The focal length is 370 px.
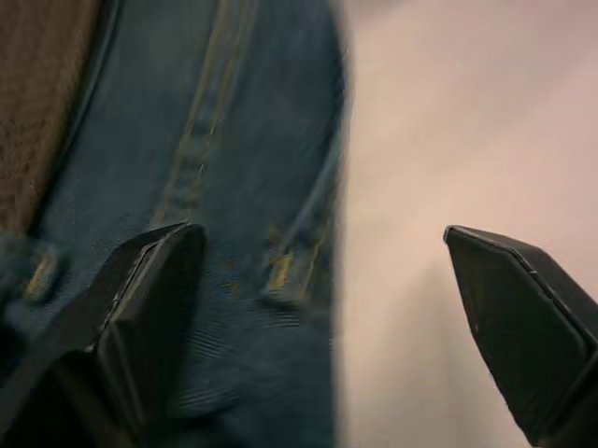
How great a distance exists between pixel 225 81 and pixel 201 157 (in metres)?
0.029

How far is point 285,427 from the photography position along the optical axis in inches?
3.08

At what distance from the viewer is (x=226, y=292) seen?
0.094 meters

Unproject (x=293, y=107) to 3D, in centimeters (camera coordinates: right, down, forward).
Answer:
(-0.1, -3.8, 12.1)

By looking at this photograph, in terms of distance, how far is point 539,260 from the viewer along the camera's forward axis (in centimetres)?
6.5

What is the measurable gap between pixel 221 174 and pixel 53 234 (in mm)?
54

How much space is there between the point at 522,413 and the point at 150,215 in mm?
98

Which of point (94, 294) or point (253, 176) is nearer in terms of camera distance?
point (94, 294)

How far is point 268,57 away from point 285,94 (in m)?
0.016

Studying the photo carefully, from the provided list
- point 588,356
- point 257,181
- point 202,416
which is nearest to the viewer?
point 588,356

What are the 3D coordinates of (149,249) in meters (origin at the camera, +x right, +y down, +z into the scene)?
(-0.028, 0.005, 0.068)

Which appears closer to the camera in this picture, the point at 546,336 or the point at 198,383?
the point at 546,336

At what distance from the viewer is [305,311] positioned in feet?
0.296

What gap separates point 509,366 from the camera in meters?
0.067

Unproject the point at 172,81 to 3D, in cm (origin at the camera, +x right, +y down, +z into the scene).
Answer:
(-4.7, -5.3, 13.6)

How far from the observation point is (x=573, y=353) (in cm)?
5.3

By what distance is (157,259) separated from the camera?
6.6cm

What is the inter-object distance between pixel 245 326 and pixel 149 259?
0.033 metres

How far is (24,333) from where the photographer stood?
92 mm

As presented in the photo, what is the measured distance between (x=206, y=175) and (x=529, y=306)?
8.7 centimetres

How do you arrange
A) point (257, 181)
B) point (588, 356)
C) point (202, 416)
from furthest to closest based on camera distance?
point (257, 181)
point (202, 416)
point (588, 356)

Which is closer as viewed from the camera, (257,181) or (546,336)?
(546,336)

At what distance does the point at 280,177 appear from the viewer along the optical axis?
11.2cm
